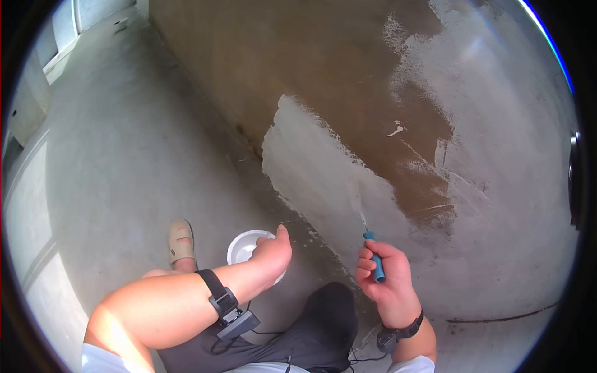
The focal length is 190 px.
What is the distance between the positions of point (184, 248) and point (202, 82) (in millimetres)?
764

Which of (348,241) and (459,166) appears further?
(348,241)

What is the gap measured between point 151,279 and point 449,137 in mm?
545

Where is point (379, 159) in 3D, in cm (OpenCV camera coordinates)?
(19.4, -4.9, 40.3)

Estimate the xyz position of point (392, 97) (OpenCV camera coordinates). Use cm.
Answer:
(18.2, -15.4, 29.4)

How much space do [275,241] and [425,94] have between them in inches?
14.74

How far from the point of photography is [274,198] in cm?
84.9

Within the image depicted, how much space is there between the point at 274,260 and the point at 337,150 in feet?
1.034

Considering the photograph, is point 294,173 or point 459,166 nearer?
point 459,166

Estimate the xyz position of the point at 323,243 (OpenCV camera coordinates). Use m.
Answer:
(0.133, 0.285, 0.838)

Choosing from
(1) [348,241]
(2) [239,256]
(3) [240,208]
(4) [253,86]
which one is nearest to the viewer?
(2) [239,256]

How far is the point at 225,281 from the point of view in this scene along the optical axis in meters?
0.224

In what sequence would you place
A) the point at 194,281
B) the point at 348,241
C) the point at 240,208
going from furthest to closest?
1. the point at 240,208
2. the point at 348,241
3. the point at 194,281

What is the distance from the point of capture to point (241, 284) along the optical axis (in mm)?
234

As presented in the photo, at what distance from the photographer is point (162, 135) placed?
744 mm

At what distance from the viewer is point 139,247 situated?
54.8 cm

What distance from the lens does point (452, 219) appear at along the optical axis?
31.4 cm

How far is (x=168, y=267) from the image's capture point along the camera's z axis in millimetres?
567

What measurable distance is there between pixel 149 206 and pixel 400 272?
2.868ft

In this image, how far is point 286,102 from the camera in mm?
508

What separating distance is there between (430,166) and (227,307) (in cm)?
42.4

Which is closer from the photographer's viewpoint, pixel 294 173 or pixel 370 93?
pixel 370 93

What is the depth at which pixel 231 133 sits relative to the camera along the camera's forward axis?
2.725 feet
